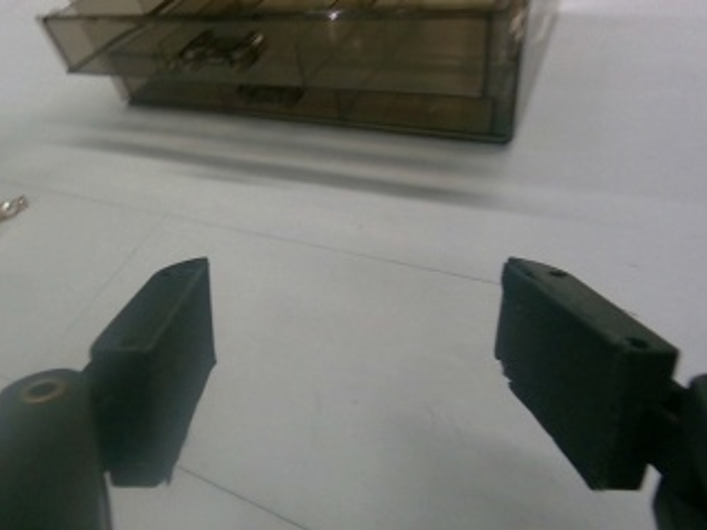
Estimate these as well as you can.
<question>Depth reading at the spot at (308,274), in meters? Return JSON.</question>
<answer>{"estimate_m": 0.18}</answer>
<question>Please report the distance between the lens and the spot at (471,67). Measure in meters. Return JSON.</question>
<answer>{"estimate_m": 0.20}</answer>
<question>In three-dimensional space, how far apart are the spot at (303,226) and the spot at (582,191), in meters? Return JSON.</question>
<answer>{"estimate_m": 0.11}</answer>
